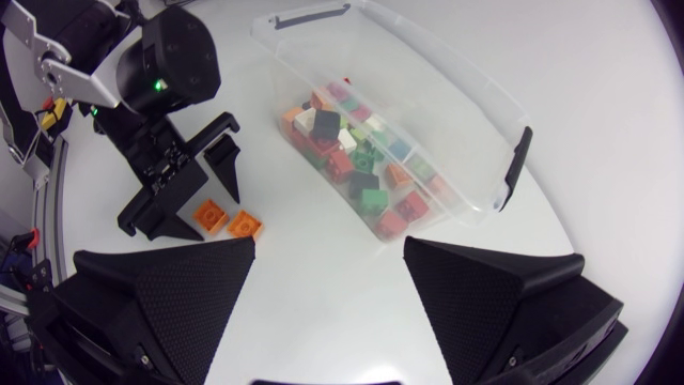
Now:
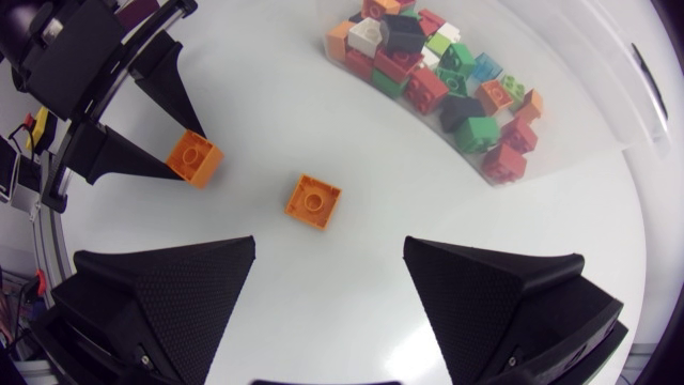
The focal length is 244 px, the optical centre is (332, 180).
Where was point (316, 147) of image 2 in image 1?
[258, 193]
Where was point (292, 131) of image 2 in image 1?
[245, 179]
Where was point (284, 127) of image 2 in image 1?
[241, 176]
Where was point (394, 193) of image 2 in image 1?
[302, 234]
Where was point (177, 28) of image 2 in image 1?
hidden
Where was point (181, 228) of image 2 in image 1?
hidden
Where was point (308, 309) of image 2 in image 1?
hidden
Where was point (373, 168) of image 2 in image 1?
[291, 215]
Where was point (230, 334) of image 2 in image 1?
hidden
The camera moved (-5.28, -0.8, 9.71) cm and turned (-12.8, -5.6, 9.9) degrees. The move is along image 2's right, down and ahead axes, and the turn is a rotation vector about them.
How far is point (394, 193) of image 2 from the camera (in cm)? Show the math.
Match in image 1: (302, 234)
Lens distortion: small
With the camera's turn undone = (302, 234) rotated by (12.8, 5.6, -9.9) degrees = (331, 181)
Parallax in x = 331 - 394 = -63 px
Pixels from centre = 331 - 332 = -1 px
Depth = (focal length * move right - pixels from centre * move ahead) / parallax = (244 * (-5.28) - (-1) * 9.71) / (-63) = (-1288.32 - (-9.71)) / (-63) = -1278.61 / (-63) = 20.3 cm
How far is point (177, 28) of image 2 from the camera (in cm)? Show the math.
Match in image 1: hidden, so can't triangulate
Depth ~ 27.5 cm
